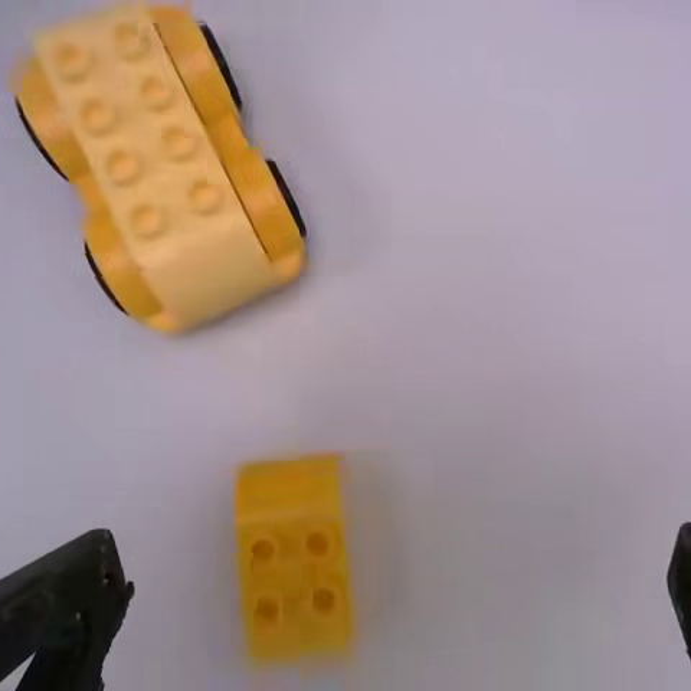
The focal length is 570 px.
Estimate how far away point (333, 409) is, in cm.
18.8
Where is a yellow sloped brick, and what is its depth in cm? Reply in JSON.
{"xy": [294, 562], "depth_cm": 16.0}
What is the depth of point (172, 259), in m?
0.149
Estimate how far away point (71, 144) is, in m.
0.154
